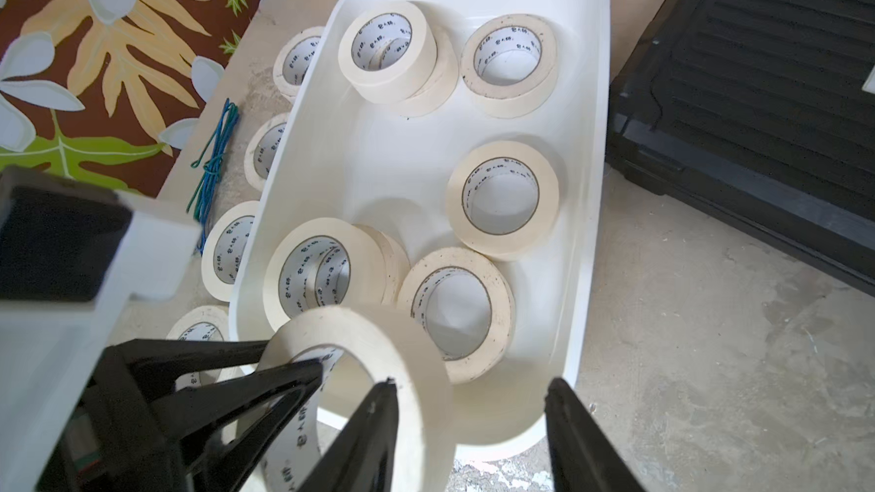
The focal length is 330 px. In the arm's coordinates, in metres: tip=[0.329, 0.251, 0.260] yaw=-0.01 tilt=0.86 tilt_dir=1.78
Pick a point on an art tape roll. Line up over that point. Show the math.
Art tape roll: at (510, 53)
Spot straight below the gripper: (530, 364)
Gap right in the image ≈ -0.006 m
Gap up in the image ≈ 0.349 m
Image right, in the arm's axes = (cos(yaw), sin(yaw)) = (cos(-0.01), sin(-0.01)) = (1.000, -0.010)
Image up, in the arm's axes = (-sin(yaw), cos(yaw)) = (0.010, 1.000)
Move = gap right × image right + gap up × image up = -0.006 × (1.000, -0.010) + 0.349 × (0.010, 1.000) = (-0.003, 0.349) m
Target = tip + move = (0.329, 0.251) + (-0.003, 0.349) = (0.326, 0.600) m
Length of the move = √((-0.003)² + 0.349²) = 0.349 m
Lined up before moving (within 0.02 m)? 0.349 ≥ 0.02, so no
